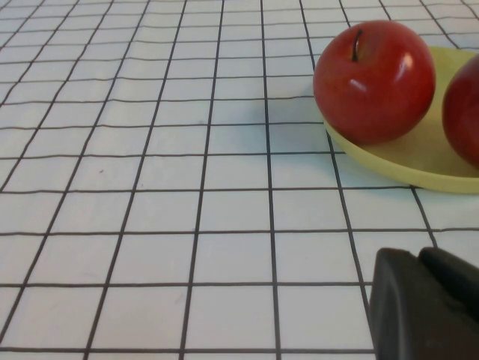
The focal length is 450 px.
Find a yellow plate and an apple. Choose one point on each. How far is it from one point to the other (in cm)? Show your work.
Yellow plate: pixel (420, 159), depth ≈ 32.4 cm
Apple: pixel (375, 76), depth ≈ 29.1 cm
Gap in the image plane ≈ 6.6 cm
Depth gap = 32.4 - 29.1 = 3.3 cm
Distance = √(gap in the image plane² + depth gap²) = √(6.6² + 3.3²) = 7.4 cm
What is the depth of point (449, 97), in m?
0.30
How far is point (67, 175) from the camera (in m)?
0.34
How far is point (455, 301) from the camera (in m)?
0.08
